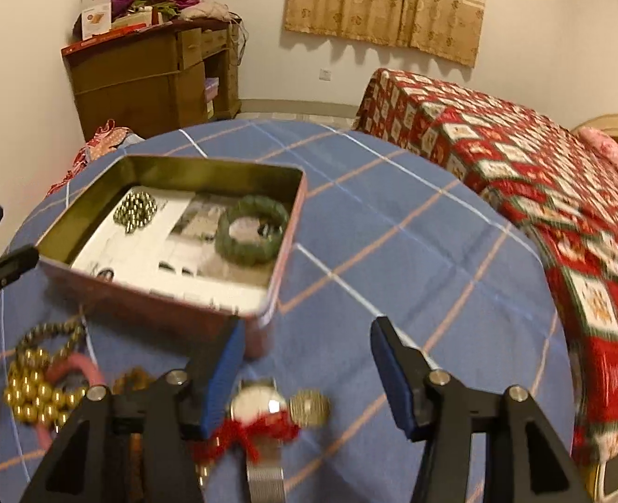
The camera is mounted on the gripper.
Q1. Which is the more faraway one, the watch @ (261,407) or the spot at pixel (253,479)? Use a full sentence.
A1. Comparing how far the watch @ (261,407) and the spot at pixel (253,479) are from the camera, the farther is the watch @ (261,407).

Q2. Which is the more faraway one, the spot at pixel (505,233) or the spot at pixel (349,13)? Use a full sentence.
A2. Comparing how far the spot at pixel (505,233) and the spot at pixel (349,13) are from the camera, the farther is the spot at pixel (349,13).

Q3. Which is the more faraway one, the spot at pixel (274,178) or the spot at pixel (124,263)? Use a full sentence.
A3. Comparing how far the spot at pixel (274,178) and the spot at pixel (124,263) are from the camera, the farther is the spot at pixel (274,178).

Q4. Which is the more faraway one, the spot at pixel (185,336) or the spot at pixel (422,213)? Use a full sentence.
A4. Comparing how far the spot at pixel (185,336) and the spot at pixel (422,213) are from the camera, the farther is the spot at pixel (422,213).

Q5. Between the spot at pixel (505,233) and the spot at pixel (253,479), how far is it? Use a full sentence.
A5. The distance separating the spot at pixel (253,479) and the spot at pixel (505,233) is roughly 313 mm.

